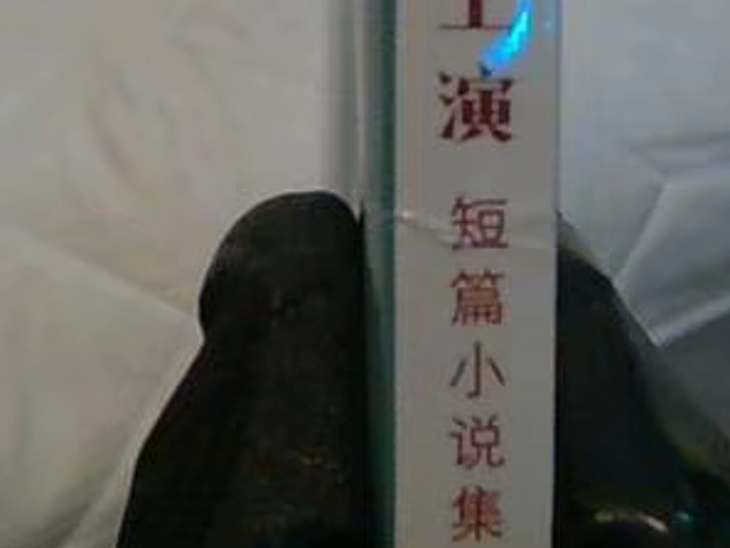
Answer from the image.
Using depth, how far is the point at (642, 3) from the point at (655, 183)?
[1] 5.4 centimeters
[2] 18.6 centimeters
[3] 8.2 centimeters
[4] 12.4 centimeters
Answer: 3
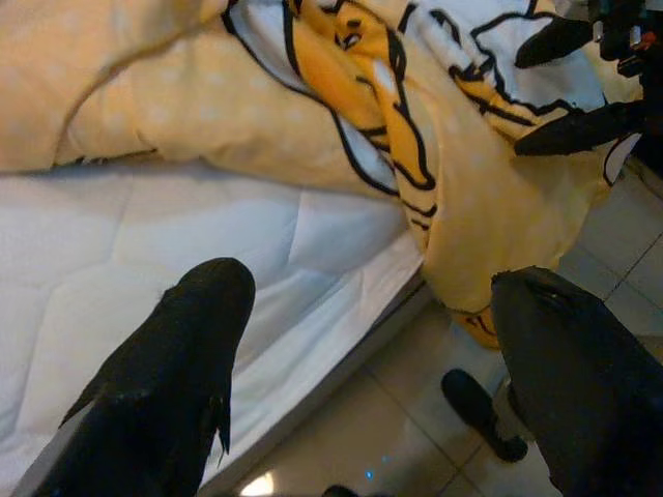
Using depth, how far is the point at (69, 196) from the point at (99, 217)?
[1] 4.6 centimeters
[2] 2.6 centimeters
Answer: 2
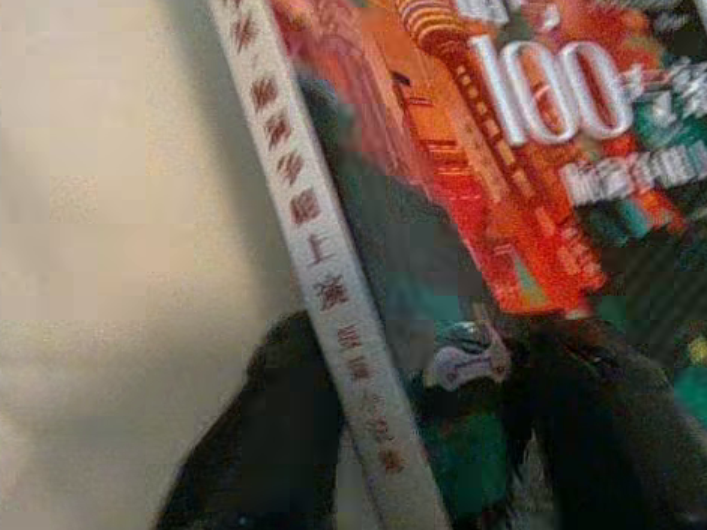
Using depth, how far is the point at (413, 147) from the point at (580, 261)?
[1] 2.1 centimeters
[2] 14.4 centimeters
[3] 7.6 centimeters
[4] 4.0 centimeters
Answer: 4
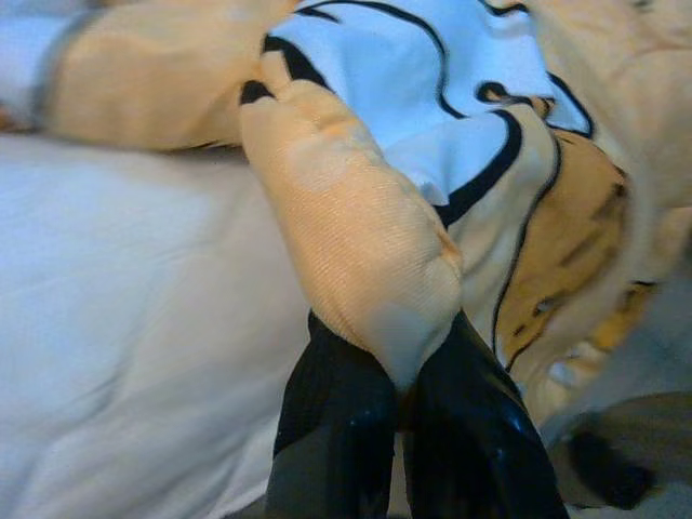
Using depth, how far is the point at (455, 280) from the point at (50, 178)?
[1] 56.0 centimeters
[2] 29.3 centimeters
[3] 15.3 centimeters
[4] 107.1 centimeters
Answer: 2
